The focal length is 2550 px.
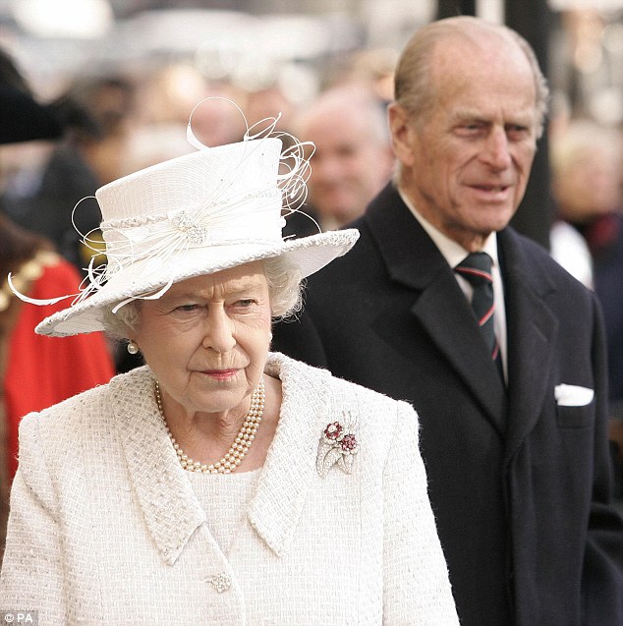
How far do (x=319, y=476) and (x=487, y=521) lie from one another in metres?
1.24

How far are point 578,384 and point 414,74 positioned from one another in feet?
3.21

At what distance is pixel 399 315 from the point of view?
6770mm

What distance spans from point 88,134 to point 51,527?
25.1 ft

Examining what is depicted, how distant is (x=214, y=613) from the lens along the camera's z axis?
513 centimetres

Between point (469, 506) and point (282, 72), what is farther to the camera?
point (282, 72)

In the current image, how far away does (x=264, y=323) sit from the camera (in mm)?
5328

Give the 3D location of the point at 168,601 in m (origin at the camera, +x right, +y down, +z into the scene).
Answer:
(-0.29, 0.58, 5.14)

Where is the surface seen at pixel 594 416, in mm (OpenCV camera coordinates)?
(782, 285, 7055)

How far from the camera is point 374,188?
12055 mm

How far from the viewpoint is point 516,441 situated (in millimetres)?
6547

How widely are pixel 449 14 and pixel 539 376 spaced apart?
99.8 inches

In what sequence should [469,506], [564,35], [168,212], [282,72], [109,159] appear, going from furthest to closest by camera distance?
[282,72] > [564,35] > [109,159] > [469,506] > [168,212]

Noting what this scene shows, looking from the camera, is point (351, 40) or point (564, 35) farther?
point (351, 40)

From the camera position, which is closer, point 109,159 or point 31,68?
point 109,159

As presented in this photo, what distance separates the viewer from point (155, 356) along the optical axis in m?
5.28

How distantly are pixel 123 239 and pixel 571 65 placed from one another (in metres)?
21.5

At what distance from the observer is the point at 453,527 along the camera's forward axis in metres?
6.52

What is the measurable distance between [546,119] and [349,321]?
2.05 m

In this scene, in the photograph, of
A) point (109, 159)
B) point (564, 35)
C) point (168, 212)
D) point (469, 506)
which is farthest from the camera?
point (564, 35)

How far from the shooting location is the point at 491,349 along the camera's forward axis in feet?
22.6

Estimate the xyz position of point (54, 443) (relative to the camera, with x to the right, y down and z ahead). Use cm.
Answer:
(-55, 28, 546)

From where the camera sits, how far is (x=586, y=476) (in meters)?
6.93
